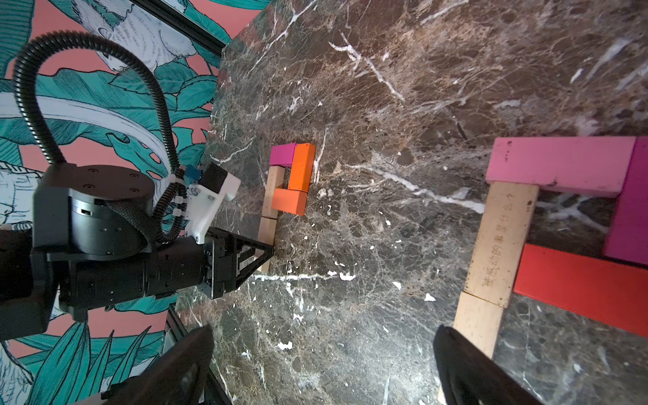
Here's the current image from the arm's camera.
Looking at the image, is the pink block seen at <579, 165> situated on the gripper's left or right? Right
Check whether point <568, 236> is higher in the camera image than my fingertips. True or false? True
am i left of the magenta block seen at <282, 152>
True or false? False
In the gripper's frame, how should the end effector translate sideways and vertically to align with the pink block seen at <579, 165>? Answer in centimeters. Right 15 centimeters; up 5 centimeters
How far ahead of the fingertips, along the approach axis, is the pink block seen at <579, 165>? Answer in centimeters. Approximately 7 centimeters
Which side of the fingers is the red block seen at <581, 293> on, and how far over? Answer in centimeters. Right 14 centimeters
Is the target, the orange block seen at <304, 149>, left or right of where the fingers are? Left
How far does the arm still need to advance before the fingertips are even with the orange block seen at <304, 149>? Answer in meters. Approximately 0.25 meters
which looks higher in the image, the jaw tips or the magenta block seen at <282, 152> The magenta block seen at <282, 152>
